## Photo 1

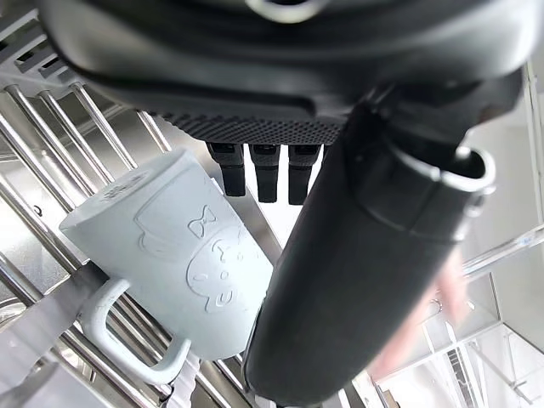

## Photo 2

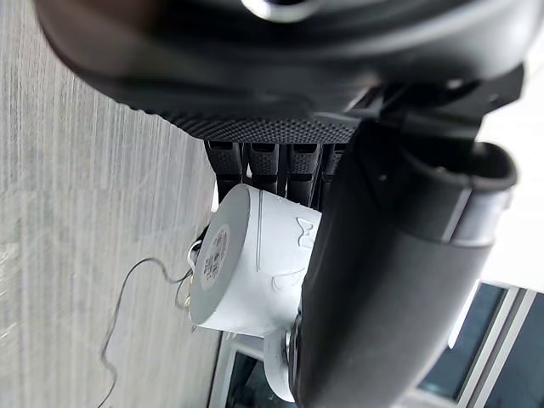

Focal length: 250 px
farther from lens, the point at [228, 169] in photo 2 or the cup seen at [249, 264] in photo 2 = The point at [228, 169] in photo 2.
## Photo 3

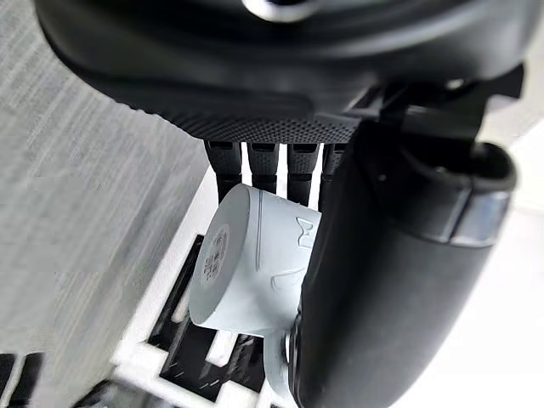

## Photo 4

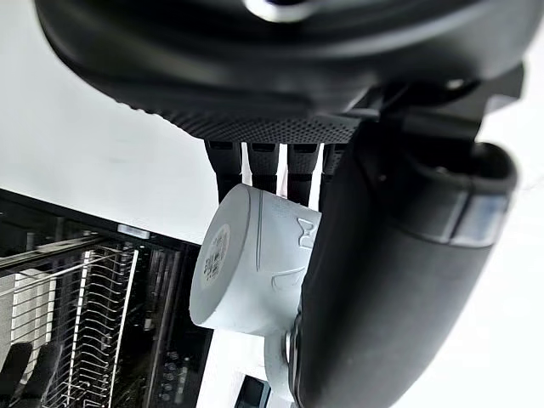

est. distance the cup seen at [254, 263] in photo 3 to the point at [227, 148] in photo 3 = 59 millimetres.
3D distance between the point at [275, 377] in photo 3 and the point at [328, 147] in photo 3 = 103 millimetres.
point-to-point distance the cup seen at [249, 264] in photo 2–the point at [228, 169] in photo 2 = 61 millimetres.
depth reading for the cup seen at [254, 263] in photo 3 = 100 millimetres.
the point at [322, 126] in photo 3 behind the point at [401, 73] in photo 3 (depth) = 33 millimetres.
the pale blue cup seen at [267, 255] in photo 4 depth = 108 millimetres.
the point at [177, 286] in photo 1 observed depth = 136 millimetres.
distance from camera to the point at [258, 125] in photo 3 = 84 millimetres.
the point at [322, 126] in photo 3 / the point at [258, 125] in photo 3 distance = 21 millimetres.
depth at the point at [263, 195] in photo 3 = 117 millimetres.
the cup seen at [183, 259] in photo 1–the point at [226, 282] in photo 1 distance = 27 millimetres.
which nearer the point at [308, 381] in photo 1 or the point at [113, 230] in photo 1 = The point at [308, 381] in photo 1.
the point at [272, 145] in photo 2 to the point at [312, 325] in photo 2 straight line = 93 millimetres.
